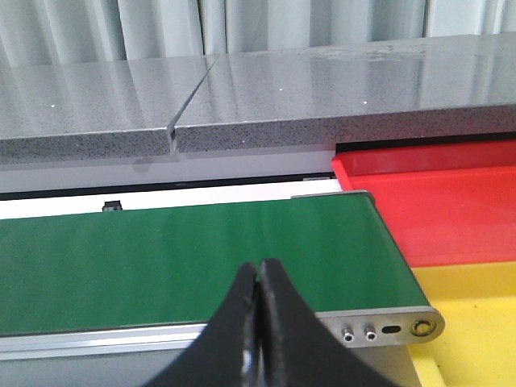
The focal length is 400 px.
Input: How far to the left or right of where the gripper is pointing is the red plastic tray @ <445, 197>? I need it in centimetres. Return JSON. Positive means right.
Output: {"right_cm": 22.8}
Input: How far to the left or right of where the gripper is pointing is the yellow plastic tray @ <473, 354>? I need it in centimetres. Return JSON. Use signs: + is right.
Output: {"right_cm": 15.5}
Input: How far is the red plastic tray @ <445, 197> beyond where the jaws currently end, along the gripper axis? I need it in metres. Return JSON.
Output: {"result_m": 0.360}
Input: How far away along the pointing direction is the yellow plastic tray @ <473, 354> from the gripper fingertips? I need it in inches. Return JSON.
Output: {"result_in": 5.2}
